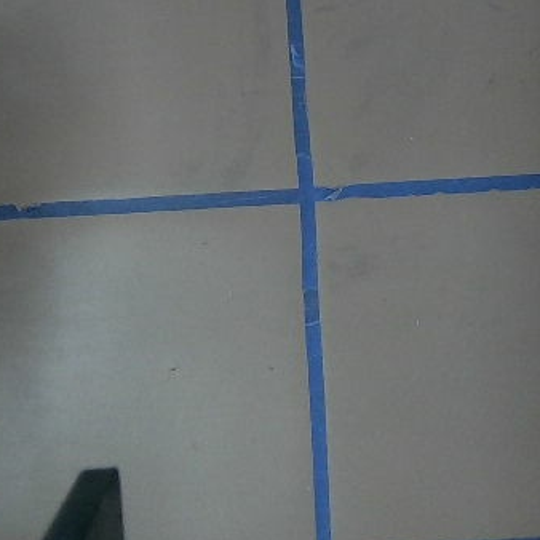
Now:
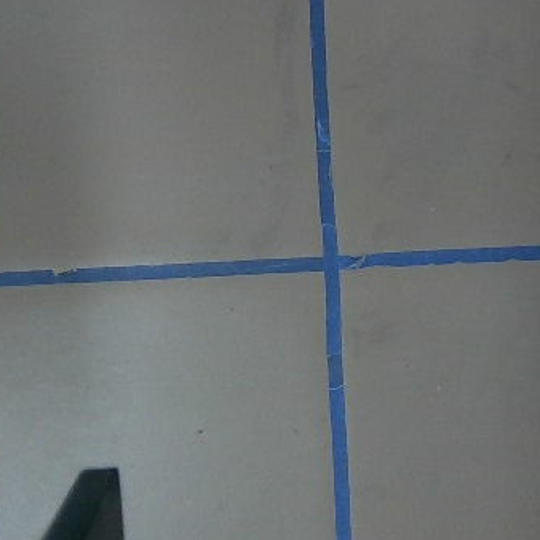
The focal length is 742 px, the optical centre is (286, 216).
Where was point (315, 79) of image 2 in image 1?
[289, 0]
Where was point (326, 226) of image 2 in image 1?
[301, 156]
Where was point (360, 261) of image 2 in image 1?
[336, 192]
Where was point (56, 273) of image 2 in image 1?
[19, 209]
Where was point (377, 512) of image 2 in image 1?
[355, 448]
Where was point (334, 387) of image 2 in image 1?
[310, 322]
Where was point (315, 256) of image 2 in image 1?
[290, 188]
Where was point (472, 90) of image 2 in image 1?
[453, 12]
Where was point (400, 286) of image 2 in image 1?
[378, 218]
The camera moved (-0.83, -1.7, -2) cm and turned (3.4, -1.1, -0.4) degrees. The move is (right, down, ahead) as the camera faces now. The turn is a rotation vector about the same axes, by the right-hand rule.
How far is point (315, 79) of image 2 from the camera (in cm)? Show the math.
Same point in image 1: (289, 0)
Lens distortion: small
Corrected for the turn = (289, 0) rotated by (-3.4, 1.1, 0.4) degrees = (304, 47)
Disparity in y = 47 − 79 = -32 px
Pixels from centre = 47 − 216 = -169 px
Depth = (focal length × move down − pixels from centre × move ahead) / disparity = (742 × (-1.7) − (-169) × (-2)) / (-32) = (-1261.4 − 338) / (-32) = -1599.4 / (-32) = 50.0 cm
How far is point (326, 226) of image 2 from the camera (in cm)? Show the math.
Same point in image 1: (301, 156)
Lens distortion: small
Corrected for the turn = (301, 156) rotated by (-3.4, 1.1, 0.4) degrees = (315, 200)
Disparity in y = 200 − 226 = -26 px
Pixels from centre = 200 − 216 = -16 px
Depth = (focal length × move down − pixels from centre × move ahead) / disparity = (742 × (-1.7) − (-16) × (-2)) / (-26) = (-1261.4 − 32) / (-26) = -1293.4 / (-26) = 49.7 cm
